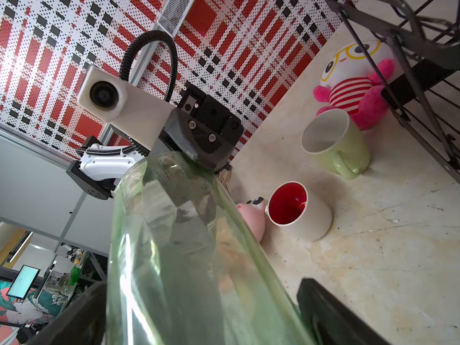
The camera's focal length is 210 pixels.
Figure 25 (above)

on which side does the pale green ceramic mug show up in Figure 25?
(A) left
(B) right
B
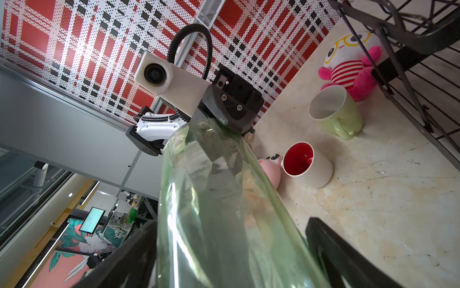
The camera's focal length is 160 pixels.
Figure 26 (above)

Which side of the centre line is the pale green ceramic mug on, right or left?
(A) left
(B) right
B
